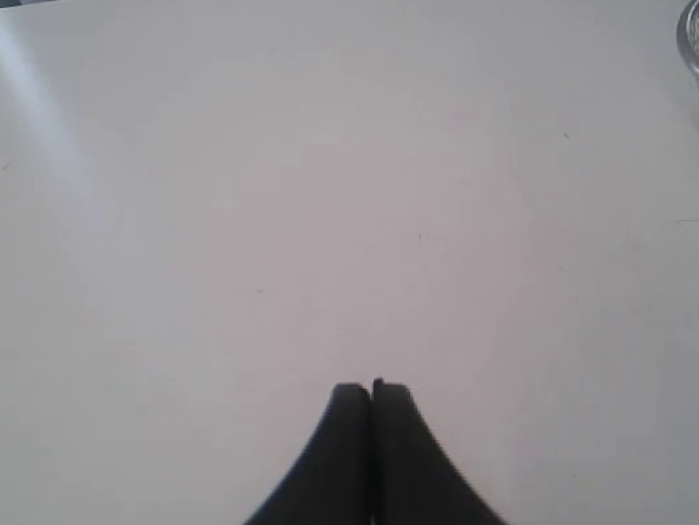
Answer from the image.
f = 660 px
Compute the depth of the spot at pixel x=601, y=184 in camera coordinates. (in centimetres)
35.6 centimetres
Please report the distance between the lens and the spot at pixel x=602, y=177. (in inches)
14.2 inches
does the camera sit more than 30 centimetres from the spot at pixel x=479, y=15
Yep
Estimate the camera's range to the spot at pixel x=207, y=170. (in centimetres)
41.5 centimetres
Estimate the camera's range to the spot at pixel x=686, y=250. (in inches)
12.4 inches
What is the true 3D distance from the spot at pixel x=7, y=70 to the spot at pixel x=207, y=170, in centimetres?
25.9 centimetres
